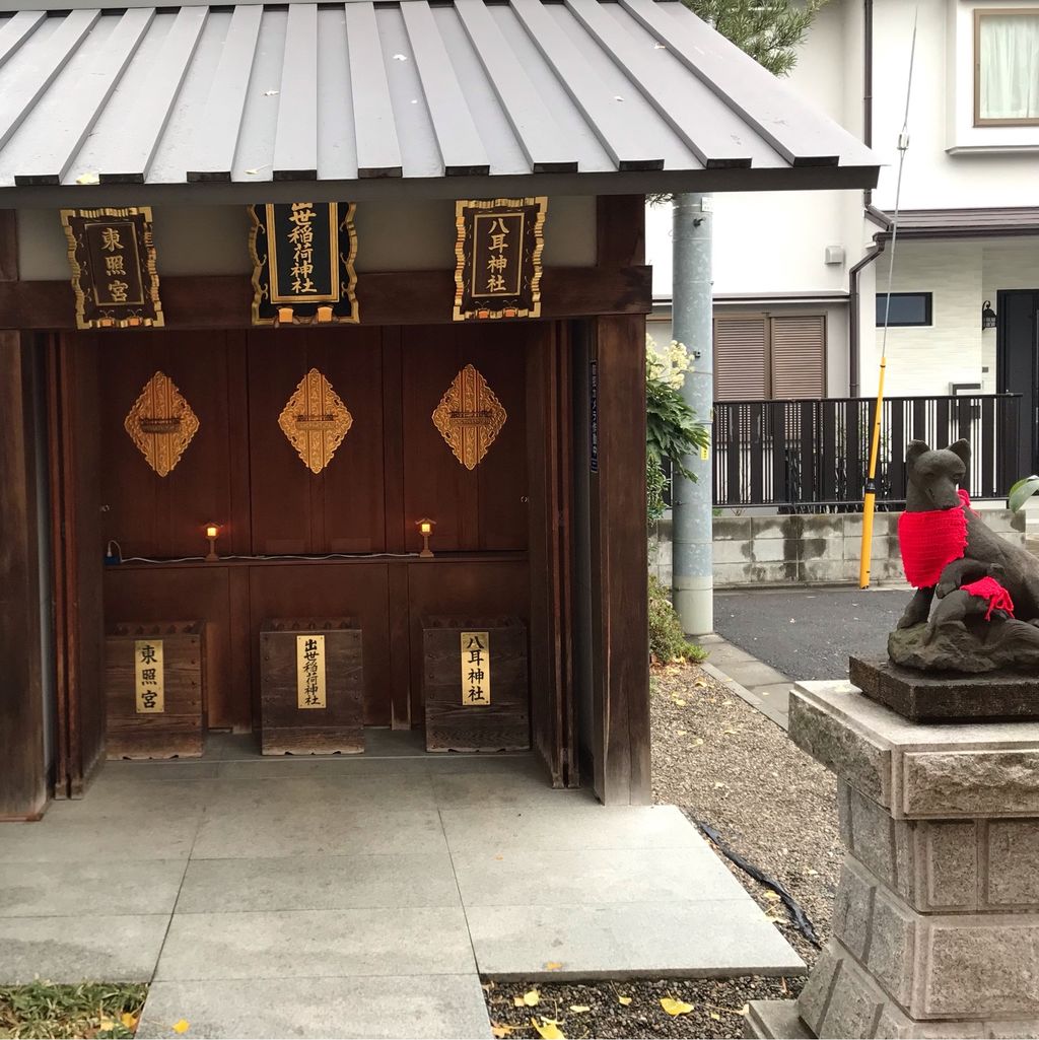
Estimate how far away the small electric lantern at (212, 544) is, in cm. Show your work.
Opposite edges: (212, 523), (212, 561)
Real size ≈ 27.2 cm
Size in the image = 561 - 523 = 38 px
Focal length ≈ 1160 px
Depth = focal length * real size / size in the image = 1160 * 27.2 / 38 = 830.3 cm
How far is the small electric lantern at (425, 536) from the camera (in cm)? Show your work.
Opposite edges: (426, 517), (424, 557)
Real size ≈ 28.9 cm
Size in the image = sqrt((426 - 424)^2 + (557 - 517)^2) = 40 px
Depth = focal length * real size / size in the image = 1160 * 28.9 / 40 = 838.1 cm
